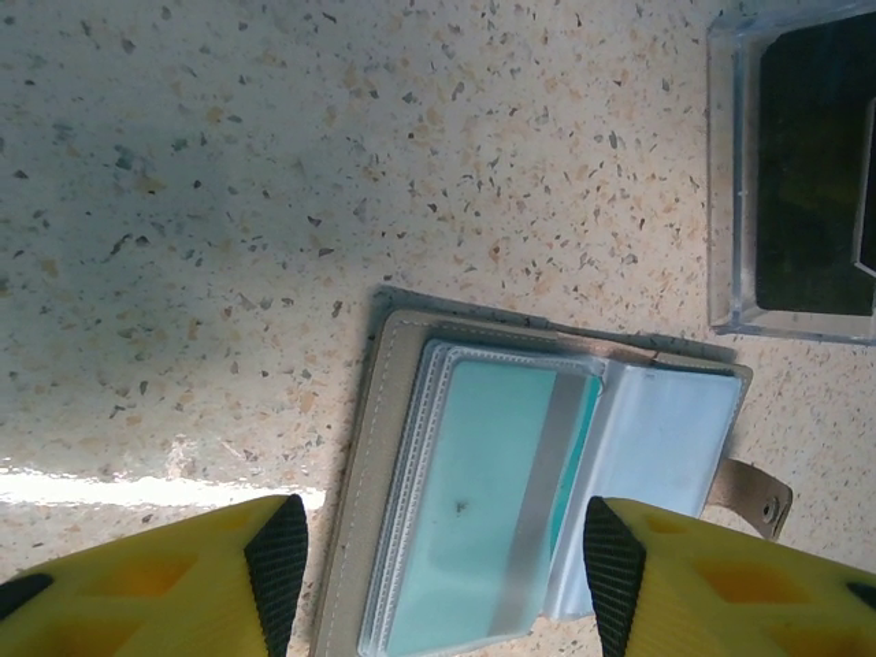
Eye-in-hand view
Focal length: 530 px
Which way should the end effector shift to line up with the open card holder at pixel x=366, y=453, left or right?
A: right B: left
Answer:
B: left
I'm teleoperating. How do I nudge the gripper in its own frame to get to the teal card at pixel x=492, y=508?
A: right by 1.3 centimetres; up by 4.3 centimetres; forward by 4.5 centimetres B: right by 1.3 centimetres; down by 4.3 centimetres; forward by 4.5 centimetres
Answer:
B: right by 1.3 centimetres; down by 4.3 centimetres; forward by 4.5 centimetres
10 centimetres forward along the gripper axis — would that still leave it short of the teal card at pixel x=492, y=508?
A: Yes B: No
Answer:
B: No
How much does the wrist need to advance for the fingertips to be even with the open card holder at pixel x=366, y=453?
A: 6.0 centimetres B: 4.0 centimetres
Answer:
B: 4.0 centimetres
